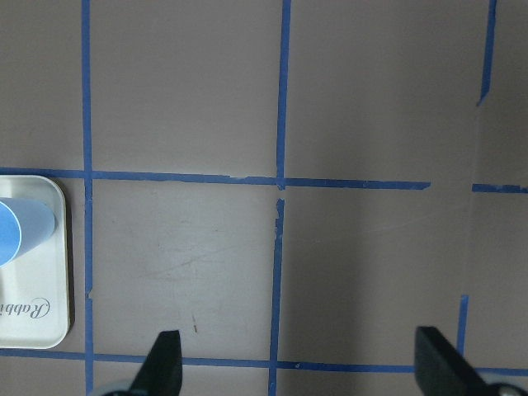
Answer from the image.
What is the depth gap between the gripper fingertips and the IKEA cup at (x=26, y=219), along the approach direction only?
Approx. 256 mm.
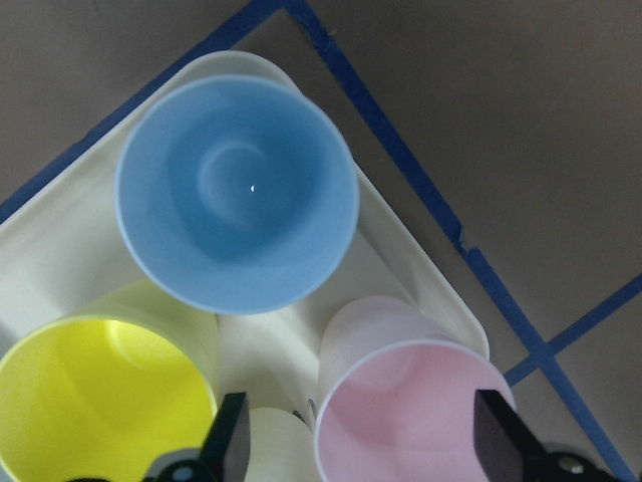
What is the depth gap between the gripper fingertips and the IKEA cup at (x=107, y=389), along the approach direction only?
Approx. 54 mm.
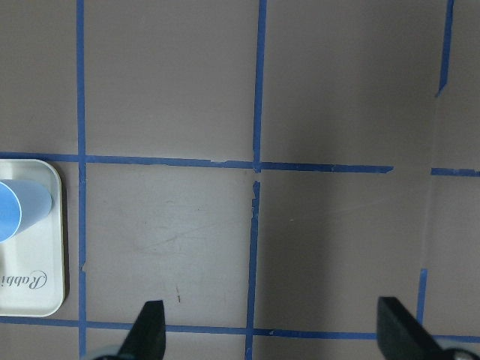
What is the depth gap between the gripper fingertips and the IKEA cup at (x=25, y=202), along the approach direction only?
Approx. 251 mm.
